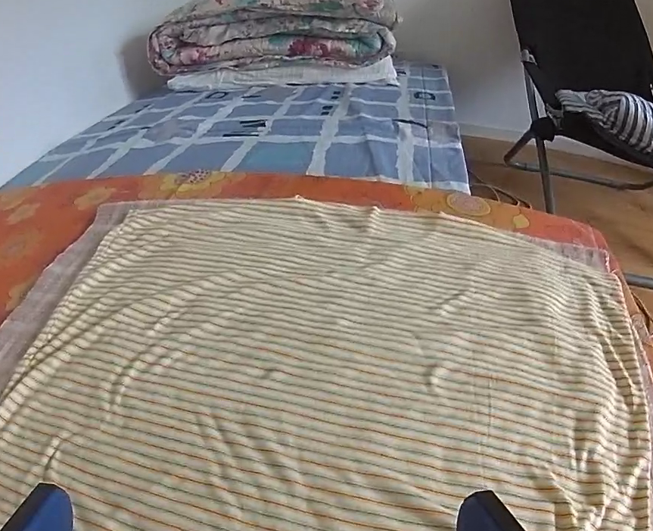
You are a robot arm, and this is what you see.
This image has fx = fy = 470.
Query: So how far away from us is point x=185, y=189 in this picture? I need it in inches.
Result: 26.1 inches
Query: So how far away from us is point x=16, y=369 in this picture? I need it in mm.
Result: 356 millimeters
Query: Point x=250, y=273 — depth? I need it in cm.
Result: 45.8 centimeters
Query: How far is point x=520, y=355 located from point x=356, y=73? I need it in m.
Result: 1.128 meters
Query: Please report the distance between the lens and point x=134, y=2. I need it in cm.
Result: 134.2 centimeters
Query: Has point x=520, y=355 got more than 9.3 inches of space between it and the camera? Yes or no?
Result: yes
